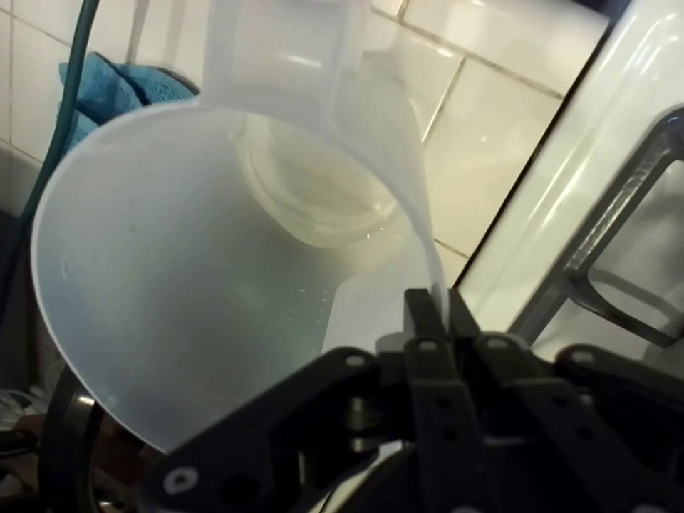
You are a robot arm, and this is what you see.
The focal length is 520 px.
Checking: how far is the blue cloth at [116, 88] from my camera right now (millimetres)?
374 millimetres
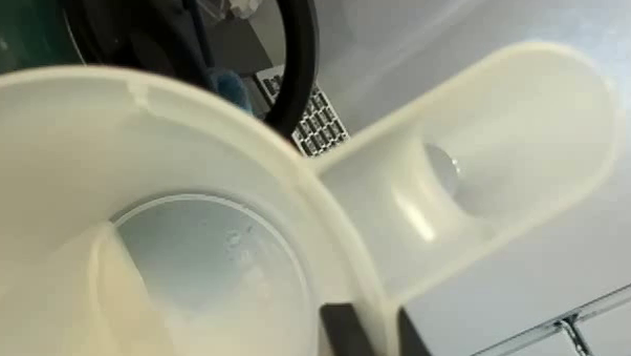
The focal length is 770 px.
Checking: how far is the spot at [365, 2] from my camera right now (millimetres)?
1063 millimetres
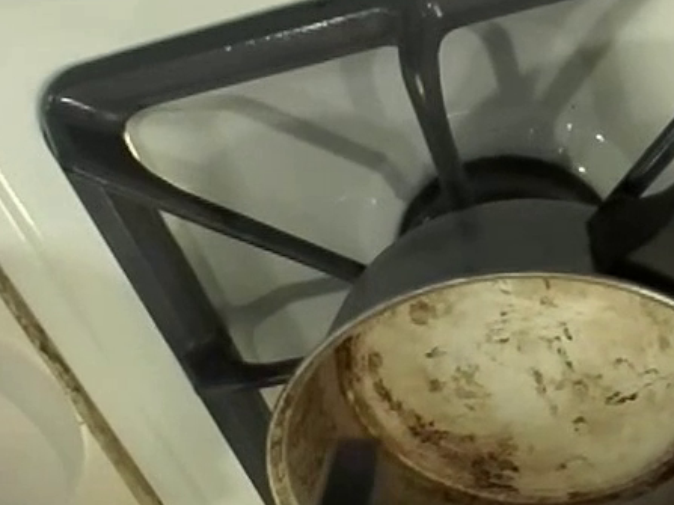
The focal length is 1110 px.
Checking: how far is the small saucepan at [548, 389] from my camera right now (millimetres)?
377 millimetres
